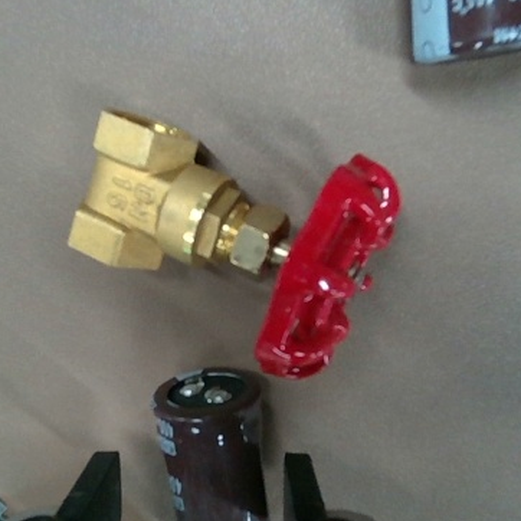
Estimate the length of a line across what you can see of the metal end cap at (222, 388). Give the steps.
Actual span: about 3.0 cm
Edges: (153, 400), (262, 382)
Span in pixels = sqrt((262 - 153)^2 + (400 - 382)^2) = 110 px
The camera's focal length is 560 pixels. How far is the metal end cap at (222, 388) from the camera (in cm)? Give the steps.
Distance = focal length * actual span / span in pixels = 560 * 3.0 / 110 = 15.3 cm
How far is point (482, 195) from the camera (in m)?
0.141
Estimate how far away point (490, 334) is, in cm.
15.1
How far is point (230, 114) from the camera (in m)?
0.143
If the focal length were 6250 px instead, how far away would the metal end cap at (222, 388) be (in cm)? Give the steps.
Distance = focal length * actual span / span in pixels = 6250 * 3.0 / 110 = 170.5 cm
